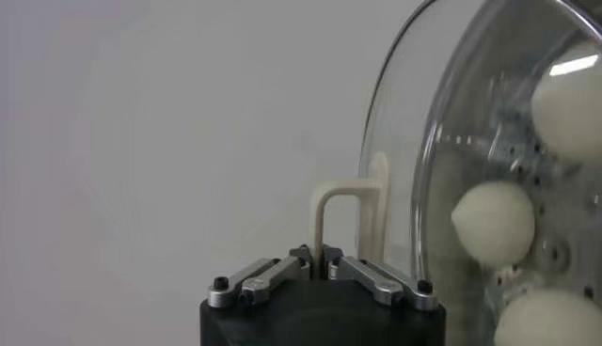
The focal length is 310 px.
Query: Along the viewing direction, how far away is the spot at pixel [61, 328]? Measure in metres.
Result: That's 0.551 metres.
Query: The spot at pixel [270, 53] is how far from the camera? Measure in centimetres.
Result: I'd estimate 51.0 centimetres.
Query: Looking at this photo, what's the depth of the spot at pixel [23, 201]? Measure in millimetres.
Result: About 546 millimetres.
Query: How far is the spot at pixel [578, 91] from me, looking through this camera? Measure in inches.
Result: About 8.0 inches from the camera.
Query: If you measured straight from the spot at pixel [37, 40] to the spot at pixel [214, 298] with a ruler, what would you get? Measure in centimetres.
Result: Best guess: 63.7 centimetres.
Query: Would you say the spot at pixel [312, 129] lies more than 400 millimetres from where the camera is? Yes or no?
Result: Yes.
